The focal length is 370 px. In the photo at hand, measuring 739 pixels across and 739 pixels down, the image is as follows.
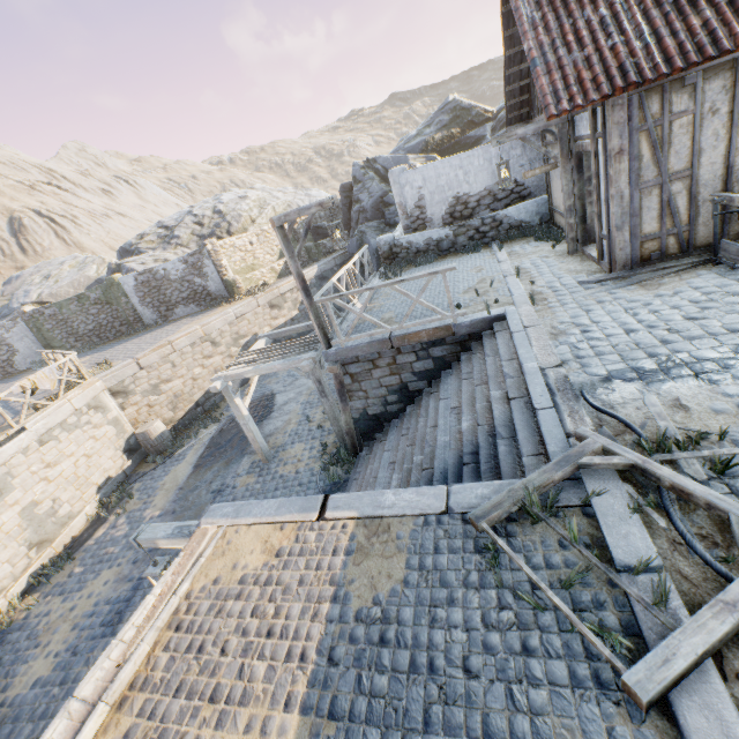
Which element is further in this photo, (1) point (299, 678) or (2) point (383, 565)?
(2) point (383, 565)

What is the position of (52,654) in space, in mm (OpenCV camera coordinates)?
(-6537, 5871, 7621)

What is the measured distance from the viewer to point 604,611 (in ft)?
8.08

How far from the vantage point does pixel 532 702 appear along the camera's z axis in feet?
7.16

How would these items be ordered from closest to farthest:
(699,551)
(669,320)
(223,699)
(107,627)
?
(699,551)
(223,699)
(669,320)
(107,627)

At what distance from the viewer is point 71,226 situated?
46.9m

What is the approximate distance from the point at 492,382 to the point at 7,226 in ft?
202

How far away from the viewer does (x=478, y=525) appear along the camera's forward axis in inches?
122

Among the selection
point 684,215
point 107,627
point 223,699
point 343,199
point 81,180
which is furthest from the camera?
point 81,180

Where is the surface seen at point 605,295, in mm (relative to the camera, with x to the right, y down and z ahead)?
(4139, -1305, 6477)

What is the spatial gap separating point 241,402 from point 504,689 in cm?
947

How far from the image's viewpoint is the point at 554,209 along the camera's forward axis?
10.8m

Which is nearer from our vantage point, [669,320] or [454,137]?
[669,320]

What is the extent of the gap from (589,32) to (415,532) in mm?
8210

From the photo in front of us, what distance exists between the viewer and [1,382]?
2102cm

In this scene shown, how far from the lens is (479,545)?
316 cm

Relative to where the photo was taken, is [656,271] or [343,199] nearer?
[656,271]

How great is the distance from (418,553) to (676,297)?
559cm

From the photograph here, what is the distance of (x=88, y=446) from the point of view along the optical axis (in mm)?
12391

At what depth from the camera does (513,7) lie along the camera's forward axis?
684 cm

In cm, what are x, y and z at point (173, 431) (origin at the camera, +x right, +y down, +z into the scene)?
(-811, 256, 1530)

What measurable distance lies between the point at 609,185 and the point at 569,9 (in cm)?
302

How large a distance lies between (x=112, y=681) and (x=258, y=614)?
1213mm
